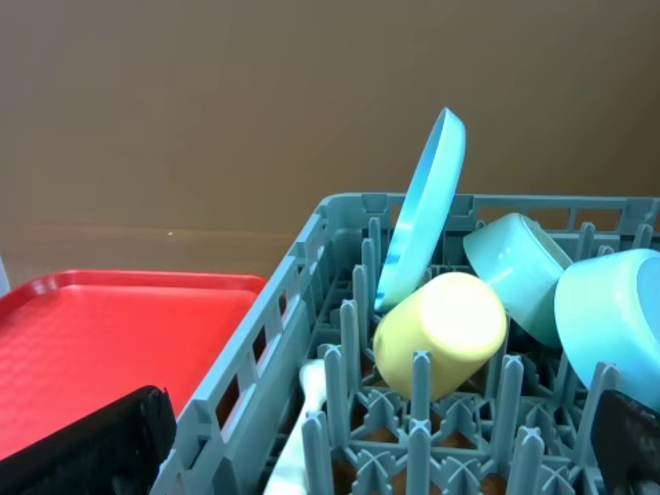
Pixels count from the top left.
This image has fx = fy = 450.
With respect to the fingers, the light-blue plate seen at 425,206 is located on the right.
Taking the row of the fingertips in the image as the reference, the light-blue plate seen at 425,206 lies above it.
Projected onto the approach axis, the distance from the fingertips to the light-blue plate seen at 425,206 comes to 24.2 centimeters.
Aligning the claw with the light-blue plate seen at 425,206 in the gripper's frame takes 3.3 centimeters right and 4.0 centimeters down.
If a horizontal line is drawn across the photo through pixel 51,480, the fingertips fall above it.
